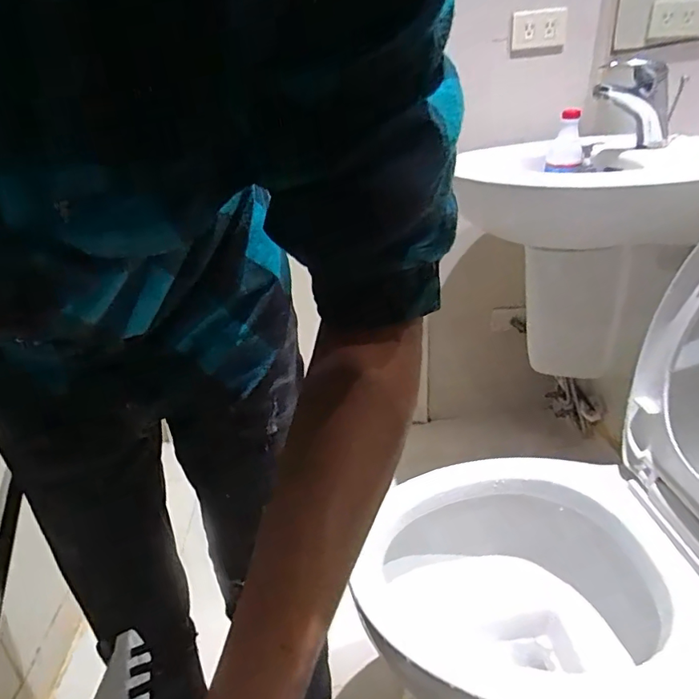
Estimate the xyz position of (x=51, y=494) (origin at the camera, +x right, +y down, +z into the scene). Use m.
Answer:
(-0.262, 0.128, 0.425)

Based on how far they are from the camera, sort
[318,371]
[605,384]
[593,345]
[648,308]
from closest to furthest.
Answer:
1. [318,371]
2. [648,308]
3. [593,345]
4. [605,384]

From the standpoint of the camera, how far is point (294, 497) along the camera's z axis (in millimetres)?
224

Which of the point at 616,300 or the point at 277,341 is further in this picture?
the point at 616,300

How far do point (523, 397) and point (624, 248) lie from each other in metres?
0.68

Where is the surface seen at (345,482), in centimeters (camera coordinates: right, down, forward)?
(-0.2, 5.8, 21.5)

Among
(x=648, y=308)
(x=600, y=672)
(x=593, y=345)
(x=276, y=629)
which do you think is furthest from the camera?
(x=593, y=345)

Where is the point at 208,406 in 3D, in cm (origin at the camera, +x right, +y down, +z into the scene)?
(-12.5, 5.0, 43.8)

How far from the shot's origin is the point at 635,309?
910mm

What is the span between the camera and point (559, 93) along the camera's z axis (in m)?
1.17

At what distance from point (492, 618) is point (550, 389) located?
0.81 meters

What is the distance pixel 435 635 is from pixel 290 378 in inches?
23.83

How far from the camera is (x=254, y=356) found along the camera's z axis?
0.44m

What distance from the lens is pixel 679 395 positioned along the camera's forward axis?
0.68 metres

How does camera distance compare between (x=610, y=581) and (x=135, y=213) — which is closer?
(x=135, y=213)

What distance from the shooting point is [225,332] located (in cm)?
42.1

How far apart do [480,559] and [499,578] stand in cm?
4.4

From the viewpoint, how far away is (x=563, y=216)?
1.03 meters

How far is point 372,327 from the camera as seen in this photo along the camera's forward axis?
24.2cm

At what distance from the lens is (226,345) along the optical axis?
425mm

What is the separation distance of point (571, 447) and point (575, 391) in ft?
0.53

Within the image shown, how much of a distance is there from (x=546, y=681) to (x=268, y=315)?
0.67m
